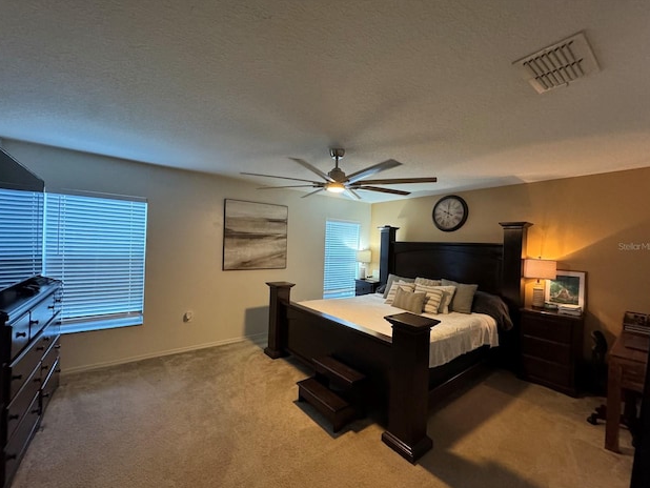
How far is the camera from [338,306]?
3627mm

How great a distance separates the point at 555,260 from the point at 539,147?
1747 mm

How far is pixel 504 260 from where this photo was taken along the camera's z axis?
12.2ft

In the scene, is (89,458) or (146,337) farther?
(146,337)

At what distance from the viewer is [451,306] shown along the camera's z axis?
11.9 feet

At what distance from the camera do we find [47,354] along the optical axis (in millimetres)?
2355

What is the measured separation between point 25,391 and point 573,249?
522 centimetres

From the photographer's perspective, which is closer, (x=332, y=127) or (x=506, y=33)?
(x=506, y=33)

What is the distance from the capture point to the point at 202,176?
391 centimetres

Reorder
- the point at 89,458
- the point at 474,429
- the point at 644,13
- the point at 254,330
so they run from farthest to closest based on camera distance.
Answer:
the point at 254,330, the point at 474,429, the point at 89,458, the point at 644,13

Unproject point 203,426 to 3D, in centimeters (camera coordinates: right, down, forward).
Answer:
(-98, 147, 232)

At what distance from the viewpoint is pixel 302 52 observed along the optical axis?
1.39 m

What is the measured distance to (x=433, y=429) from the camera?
240 centimetres

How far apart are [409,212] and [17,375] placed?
198 inches

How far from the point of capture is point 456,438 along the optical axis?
7.54ft

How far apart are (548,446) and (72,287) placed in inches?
185

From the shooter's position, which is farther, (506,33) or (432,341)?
(432,341)

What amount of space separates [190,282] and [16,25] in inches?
119

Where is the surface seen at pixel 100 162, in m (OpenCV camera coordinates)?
(-2.52, -0.91, 3.23)

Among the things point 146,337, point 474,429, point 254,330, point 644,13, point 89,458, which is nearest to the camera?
point 644,13

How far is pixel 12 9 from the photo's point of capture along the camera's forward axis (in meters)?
1.18

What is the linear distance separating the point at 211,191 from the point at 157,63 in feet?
8.46

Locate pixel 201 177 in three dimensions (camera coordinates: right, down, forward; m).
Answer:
(-1.67, -0.90, 3.90)
